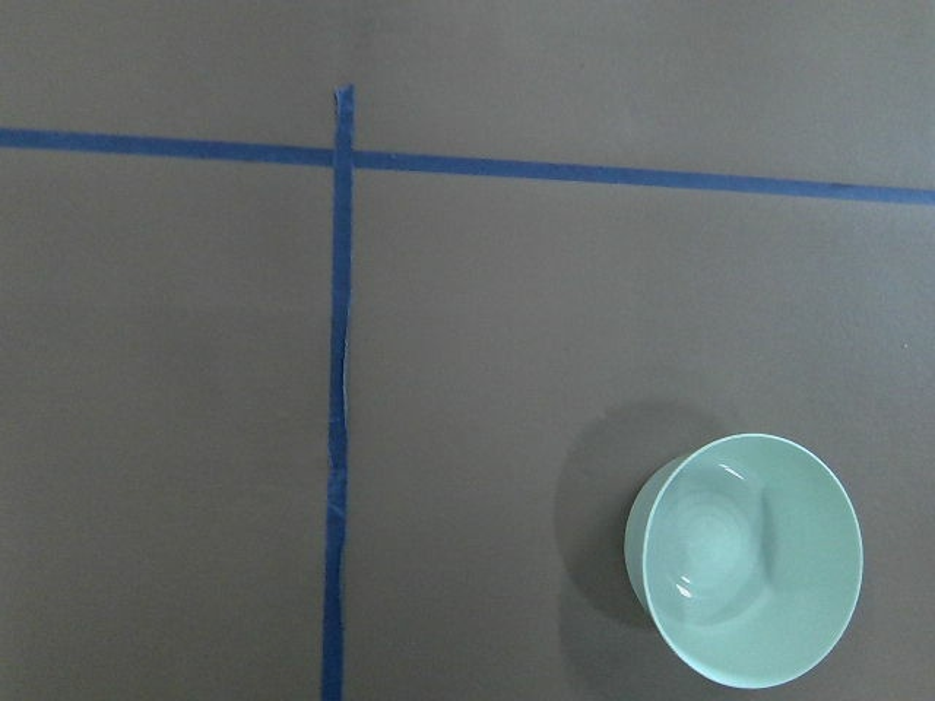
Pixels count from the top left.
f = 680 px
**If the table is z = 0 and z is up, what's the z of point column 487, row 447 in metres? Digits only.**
0.000

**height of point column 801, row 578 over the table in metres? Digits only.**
0.024

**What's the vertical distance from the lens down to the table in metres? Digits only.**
0.341

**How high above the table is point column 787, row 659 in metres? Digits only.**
0.036

